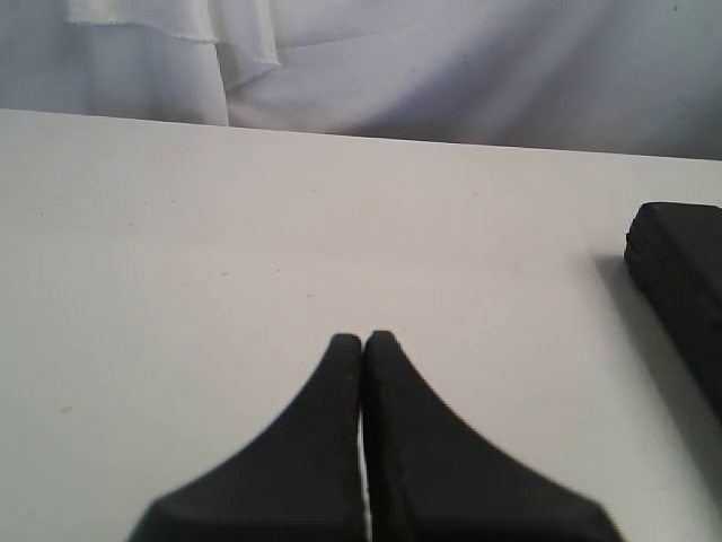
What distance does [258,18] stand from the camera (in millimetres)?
822

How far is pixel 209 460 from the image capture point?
11.82 inches

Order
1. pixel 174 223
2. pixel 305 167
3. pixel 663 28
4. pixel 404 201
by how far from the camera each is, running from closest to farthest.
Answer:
pixel 174 223 < pixel 404 201 < pixel 305 167 < pixel 663 28

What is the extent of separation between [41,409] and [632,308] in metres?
0.40

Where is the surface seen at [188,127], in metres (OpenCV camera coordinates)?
(-0.206, -0.144, 0.677)

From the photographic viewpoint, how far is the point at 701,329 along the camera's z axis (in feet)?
1.15

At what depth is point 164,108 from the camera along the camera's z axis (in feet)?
2.87

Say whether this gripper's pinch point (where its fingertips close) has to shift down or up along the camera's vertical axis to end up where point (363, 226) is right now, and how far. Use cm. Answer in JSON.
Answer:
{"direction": "up", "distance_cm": 5.0}

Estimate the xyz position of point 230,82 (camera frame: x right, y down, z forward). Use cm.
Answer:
(-20.7, -26.2, 89.9)

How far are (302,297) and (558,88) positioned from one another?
60.8cm

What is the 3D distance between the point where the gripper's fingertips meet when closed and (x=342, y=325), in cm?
27.3

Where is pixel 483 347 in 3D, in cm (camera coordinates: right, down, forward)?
(8.5, 6.9, 38.0)

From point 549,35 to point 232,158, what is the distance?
1.624 ft

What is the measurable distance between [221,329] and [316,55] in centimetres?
58.6

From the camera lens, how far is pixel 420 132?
88.8 cm

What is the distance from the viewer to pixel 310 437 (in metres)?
0.07

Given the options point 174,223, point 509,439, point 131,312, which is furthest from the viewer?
point 174,223

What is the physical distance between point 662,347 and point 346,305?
22.1 centimetres

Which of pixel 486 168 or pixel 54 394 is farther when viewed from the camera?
pixel 486 168

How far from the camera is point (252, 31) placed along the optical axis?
83.4cm

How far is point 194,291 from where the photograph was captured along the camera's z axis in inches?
16.41

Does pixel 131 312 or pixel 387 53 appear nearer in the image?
pixel 131 312

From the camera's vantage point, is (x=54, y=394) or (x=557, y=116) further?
(x=557, y=116)

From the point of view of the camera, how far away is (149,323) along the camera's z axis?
0.39 meters

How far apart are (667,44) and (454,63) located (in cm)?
29.7

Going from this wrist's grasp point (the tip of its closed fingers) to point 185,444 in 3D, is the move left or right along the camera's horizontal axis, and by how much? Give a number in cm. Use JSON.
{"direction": "left", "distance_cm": 9.7}

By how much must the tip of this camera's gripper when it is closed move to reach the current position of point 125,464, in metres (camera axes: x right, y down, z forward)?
(-0.125, 0.084, 0.177)
